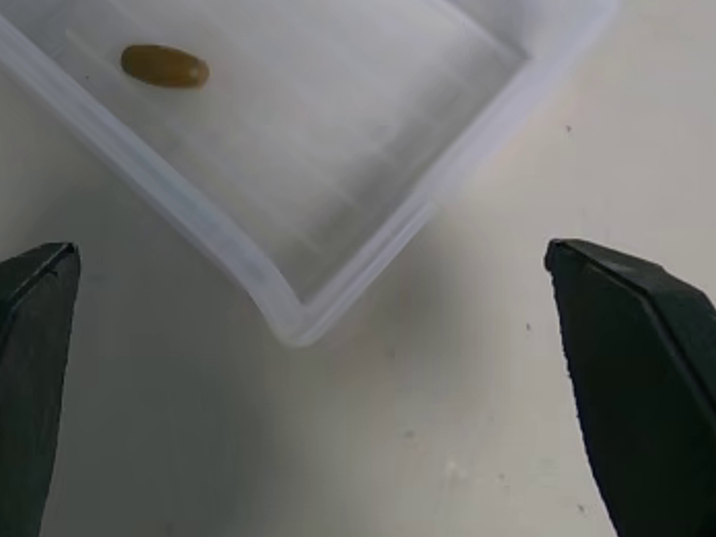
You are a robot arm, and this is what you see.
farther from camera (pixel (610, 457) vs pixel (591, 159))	pixel (591, 159)
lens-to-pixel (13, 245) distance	16.3cm
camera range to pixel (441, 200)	17.7cm
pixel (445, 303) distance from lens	17.1cm
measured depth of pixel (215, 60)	18.1cm
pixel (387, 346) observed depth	16.7cm
